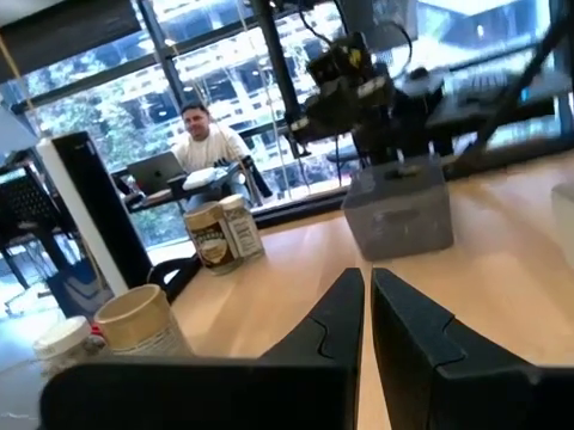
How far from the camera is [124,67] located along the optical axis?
330.6cm

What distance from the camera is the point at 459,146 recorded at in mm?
971

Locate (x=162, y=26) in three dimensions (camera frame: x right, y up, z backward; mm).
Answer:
(-994, 1512, -3197)

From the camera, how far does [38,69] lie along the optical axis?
3.376 meters

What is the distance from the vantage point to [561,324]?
30.0 cm

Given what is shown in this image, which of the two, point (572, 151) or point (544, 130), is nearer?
point (572, 151)

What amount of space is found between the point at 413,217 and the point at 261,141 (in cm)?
301.8

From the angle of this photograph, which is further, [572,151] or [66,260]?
[66,260]

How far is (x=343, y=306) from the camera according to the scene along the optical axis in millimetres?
78

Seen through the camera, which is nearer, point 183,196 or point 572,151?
point 572,151

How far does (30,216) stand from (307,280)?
223.8cm

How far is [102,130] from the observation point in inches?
137.12

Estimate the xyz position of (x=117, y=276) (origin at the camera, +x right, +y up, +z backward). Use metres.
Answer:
(-0.601, -0.221, -1.432)

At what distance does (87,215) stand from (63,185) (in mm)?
119

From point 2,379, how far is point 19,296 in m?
1.400

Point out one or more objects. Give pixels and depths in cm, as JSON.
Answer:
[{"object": "seated person", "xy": [202, 140], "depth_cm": 242.3}]

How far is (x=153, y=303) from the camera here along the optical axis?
1.152 ft

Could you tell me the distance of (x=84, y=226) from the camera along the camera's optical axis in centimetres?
137.2
